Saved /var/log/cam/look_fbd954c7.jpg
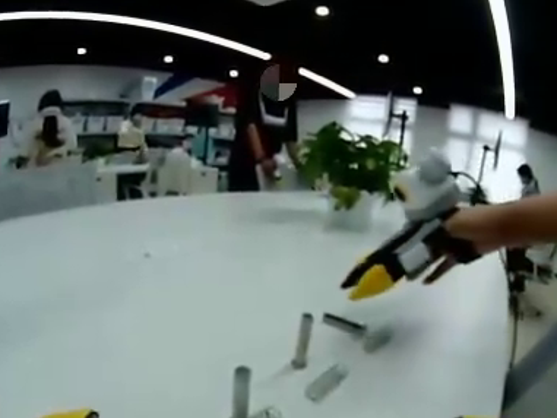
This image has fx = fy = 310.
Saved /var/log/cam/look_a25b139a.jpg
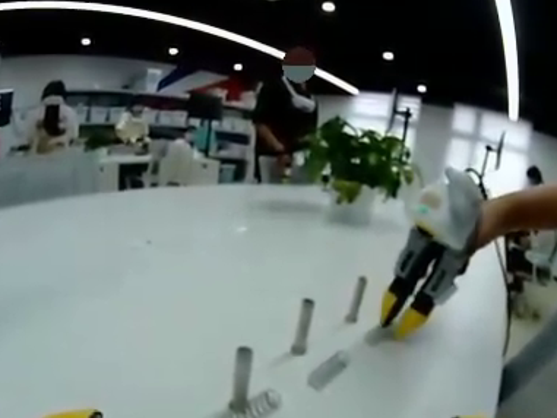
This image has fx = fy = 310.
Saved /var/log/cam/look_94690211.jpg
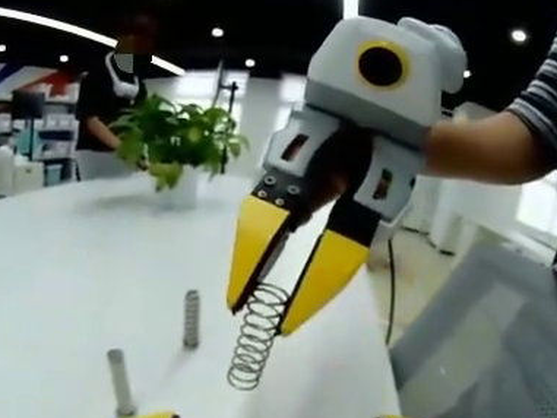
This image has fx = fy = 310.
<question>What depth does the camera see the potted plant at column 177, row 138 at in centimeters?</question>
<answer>approximately 81.6cm</answer>
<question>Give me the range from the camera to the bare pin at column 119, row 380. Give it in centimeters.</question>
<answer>approximately 16.0cm</answer>
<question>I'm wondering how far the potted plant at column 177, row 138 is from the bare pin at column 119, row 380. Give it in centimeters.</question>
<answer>approximately 74.6cm</answer>
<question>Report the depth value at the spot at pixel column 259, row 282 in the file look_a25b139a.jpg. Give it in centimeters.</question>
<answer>approximately 44.1cm</answer>
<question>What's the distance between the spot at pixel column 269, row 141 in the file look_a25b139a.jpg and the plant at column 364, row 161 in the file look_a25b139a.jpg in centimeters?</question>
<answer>approximately 80.8cm</answer>
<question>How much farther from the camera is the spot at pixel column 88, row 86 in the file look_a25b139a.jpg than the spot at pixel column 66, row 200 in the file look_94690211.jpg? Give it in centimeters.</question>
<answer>317.7cm</answer>
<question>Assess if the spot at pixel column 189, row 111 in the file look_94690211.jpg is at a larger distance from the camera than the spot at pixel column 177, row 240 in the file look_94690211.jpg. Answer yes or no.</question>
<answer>yes</answer>
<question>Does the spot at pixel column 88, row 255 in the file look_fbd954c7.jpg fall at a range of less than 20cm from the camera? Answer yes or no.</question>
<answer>no</answer>
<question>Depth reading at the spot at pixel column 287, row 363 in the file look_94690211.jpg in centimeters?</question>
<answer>approximately 26.7cm</answer>
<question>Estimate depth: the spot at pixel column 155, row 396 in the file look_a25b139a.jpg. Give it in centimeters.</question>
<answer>approximately 19.9cm</answer>
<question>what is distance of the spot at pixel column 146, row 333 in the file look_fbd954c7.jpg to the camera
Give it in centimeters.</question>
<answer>approximately 30.3cm</answer>
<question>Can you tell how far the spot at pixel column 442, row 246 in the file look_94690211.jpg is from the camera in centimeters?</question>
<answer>approximately 405.1cm</answer>
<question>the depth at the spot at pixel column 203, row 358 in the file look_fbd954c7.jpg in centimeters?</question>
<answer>approximately 27.5cm</answer>
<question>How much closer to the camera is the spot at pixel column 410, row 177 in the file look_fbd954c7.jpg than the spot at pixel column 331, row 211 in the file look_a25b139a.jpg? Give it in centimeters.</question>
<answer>66.5cm</answer>
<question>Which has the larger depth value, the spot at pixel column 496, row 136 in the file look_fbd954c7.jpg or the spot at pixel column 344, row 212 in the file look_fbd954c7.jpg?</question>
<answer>the spot at pixel column 496, row 136 in the file look_fbd954c7.jpg</answer>
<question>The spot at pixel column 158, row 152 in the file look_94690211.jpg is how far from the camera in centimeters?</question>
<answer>approximately 80.9cm</answer>
